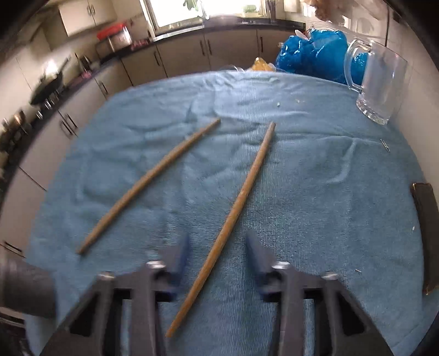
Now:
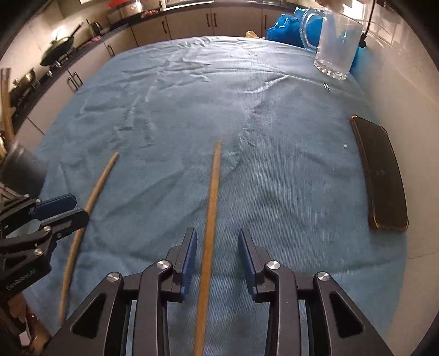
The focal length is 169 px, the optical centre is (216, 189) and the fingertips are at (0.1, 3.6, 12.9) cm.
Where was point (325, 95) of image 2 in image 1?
[389, 161]
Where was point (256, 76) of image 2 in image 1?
[329, 146]
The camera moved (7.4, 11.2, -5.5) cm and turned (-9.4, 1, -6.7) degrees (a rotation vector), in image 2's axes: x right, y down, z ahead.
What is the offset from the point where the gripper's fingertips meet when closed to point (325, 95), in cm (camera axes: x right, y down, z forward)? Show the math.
Match in image 1: (389, 161)
Lens distortion: too large to triangulate
Depth by eye ~ 18.9 cm
Right of the camera ~ 16.7 cm
Down from the camera ~ -14.3 cm
Offset = (right, down, depth) - fingertips = (16.7, -14.3, 18.9) - (0.1, 3.6, 12.9) = (16.6, -17.9, 6.0) cm
If I closed now, would that point be between the fingertips? no
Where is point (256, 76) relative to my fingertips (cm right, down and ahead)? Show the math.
Match in image 1: (329, 146)
Lens distortion: too large to triangulate
Depth by eye ~ 21.0 cm
Right of the camera ~ 6.1 cm
Down from the camera ~ -17.3 cm
Offset = (right, down, depth) - fingertips = (6.1, -17.3, 21.0) - (0.1, 3.6, 12.9) = (6.0, -20.9, 8.1) cm
If I closed now, would that point be between the fingertips? no
